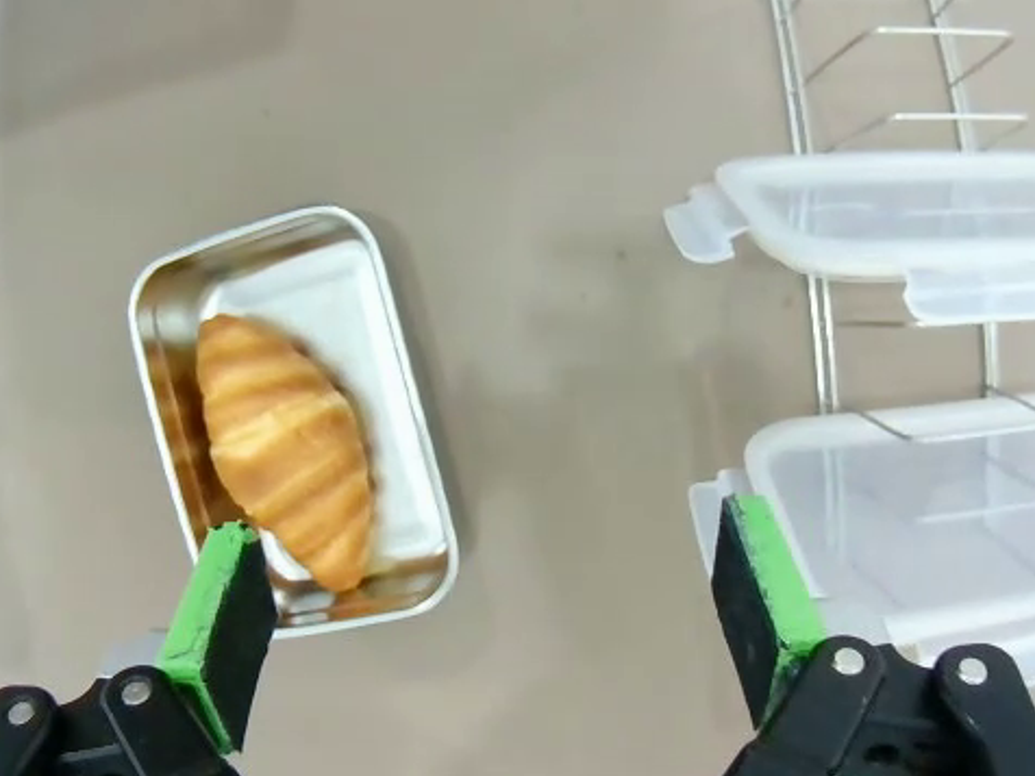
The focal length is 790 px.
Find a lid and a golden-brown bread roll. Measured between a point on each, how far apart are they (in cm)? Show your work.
Lid: pixel (1003, 520), depth ≈ 24.6 cm
Golden-brown bread roll: pixel (283, 429), depth ≈ 34.7 cm
Gap in the image plane ≈ 28.6 cm
Depth gap = 34.7 − 24.6 = 10.1 cm
Total distance = √(gap in the image plane² + depth gap²) = √(28.6² + 10.1²) = 30.3 cm
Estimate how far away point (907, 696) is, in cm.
8.4
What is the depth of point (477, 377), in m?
0.380
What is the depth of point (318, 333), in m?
0.389
